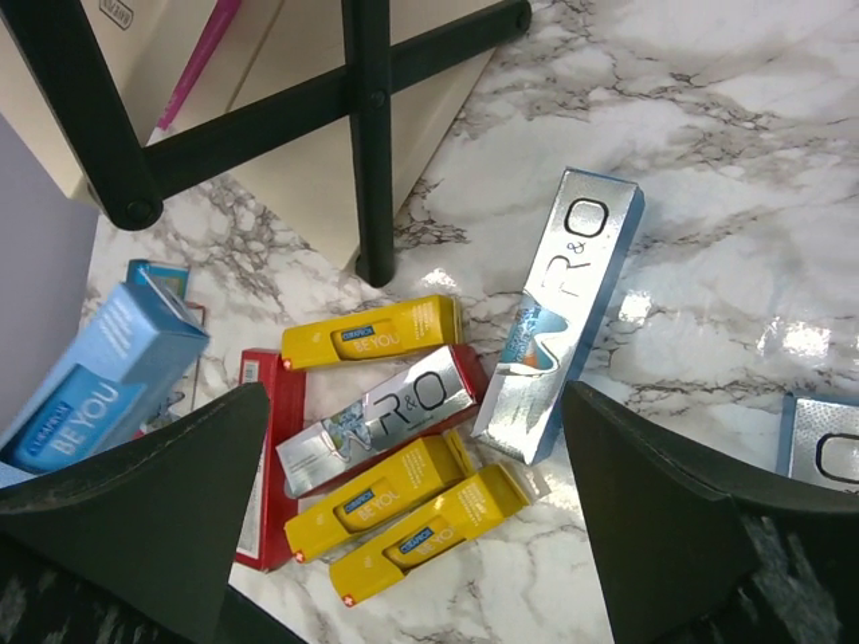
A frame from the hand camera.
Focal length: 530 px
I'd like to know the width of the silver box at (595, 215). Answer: ~5.2 centimetres.
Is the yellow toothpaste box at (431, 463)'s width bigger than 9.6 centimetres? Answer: No.
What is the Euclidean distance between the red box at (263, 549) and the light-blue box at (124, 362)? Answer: ~27.3 centimetres.
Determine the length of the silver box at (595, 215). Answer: ~18.3 centimetres.
